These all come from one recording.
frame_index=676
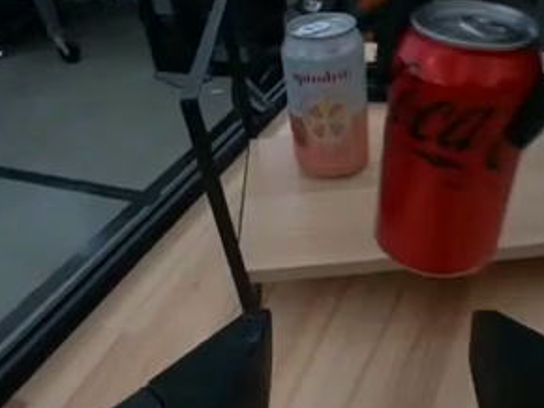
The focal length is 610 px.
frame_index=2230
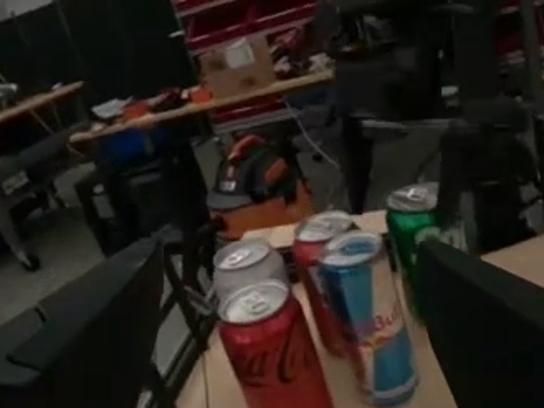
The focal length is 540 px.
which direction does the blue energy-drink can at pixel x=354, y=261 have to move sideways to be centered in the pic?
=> Left
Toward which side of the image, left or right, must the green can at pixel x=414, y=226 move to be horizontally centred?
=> Left
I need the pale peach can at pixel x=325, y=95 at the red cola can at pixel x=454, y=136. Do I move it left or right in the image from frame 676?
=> Right
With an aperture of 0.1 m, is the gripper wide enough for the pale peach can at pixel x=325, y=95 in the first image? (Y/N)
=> Y
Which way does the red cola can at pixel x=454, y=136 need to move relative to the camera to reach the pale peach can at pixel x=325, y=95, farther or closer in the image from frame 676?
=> Farther
